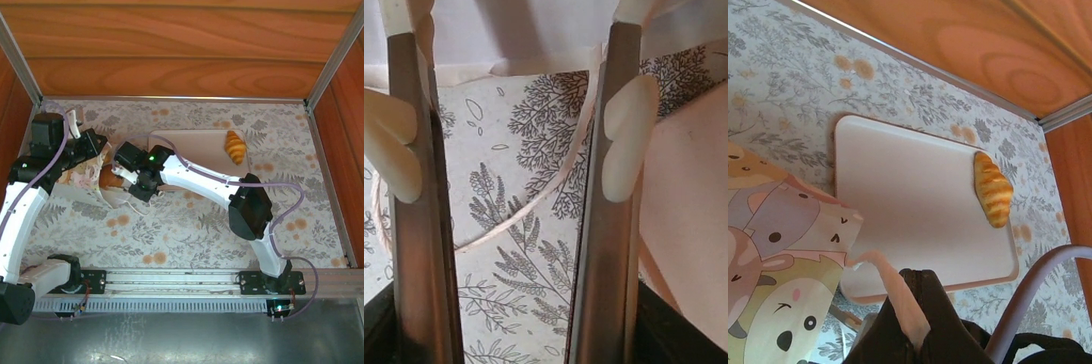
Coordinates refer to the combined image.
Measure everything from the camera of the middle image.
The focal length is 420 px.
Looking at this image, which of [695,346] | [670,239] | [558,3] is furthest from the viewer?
[670,239]

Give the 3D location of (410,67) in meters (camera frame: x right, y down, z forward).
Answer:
(-0.030, -0.025, 0.087)

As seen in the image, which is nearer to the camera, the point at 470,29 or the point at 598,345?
the point at 598,345

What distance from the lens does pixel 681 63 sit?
19.7cm

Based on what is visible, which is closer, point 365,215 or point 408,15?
point 408,15

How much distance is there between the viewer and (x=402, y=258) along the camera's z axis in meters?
0.08

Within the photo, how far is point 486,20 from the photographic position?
0.17 metres

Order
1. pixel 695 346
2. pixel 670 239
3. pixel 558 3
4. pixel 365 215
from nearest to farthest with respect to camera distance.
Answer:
pixel 695 346 → pixel 558 3 → pixel 365 215 → pixel 670 239

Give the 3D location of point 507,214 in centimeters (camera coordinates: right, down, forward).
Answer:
(-1.9, 1.5, 19.8)

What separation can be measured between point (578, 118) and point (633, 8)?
0.10 meters

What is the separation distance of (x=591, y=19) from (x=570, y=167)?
67 millimetres

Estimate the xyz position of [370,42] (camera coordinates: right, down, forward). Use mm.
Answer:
(-67, -53, 149)

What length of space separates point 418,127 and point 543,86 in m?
0.11

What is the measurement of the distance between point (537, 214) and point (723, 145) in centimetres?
9.5

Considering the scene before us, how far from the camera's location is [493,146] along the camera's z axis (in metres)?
0.19

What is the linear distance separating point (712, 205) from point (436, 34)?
153 mm

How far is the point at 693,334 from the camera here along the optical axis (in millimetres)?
72

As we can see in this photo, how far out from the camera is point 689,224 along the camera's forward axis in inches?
8.43

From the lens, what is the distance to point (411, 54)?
88 mm

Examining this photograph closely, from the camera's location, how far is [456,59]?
171mm

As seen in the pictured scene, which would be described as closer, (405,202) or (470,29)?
(405,202)

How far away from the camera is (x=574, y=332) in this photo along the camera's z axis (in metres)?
0.08

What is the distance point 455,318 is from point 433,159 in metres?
0.03
